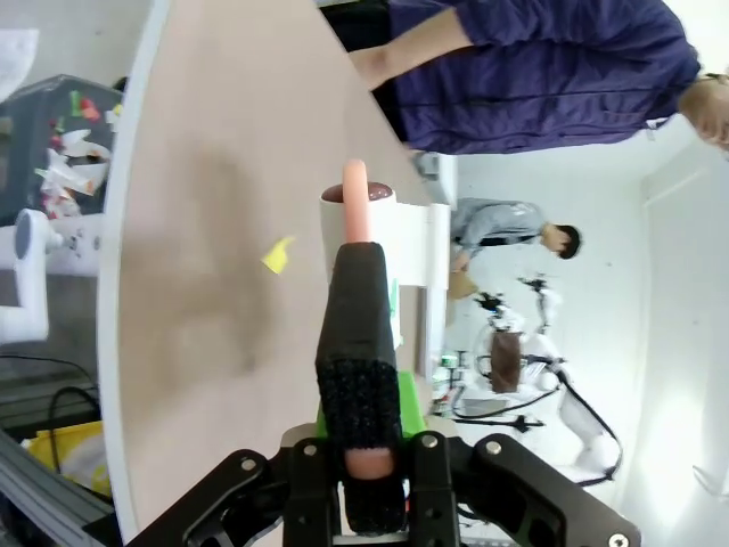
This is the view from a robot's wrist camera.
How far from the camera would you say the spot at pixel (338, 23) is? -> Depth: 0.626 metres.
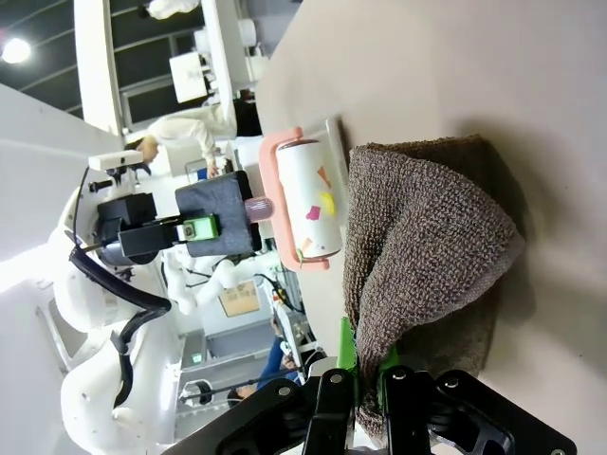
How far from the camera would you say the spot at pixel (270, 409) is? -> Depth: 0.087 metres.
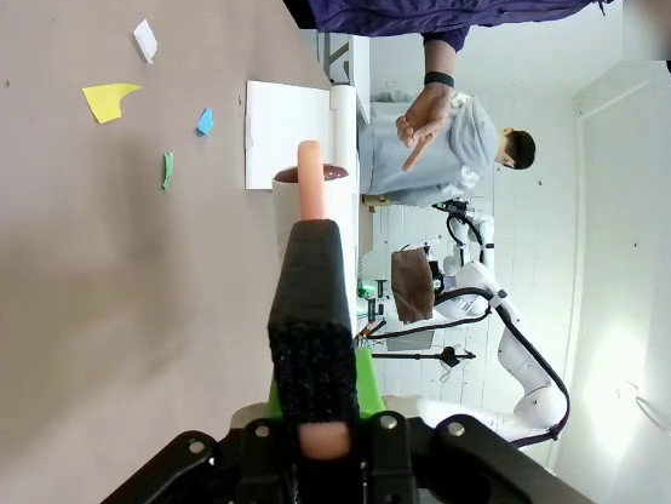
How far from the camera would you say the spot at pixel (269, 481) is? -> Depth: 0.085 metres.
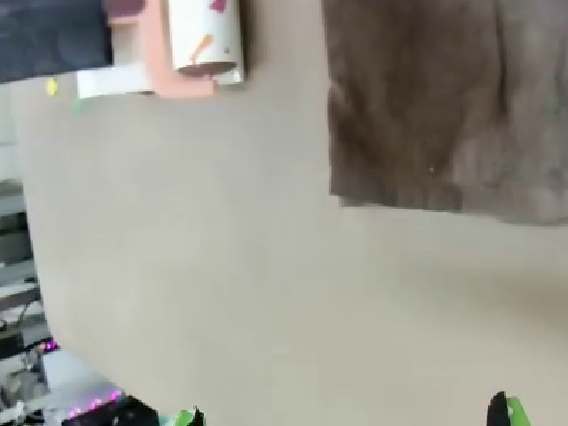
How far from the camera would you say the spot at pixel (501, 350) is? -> Depth: 0.274 metres.
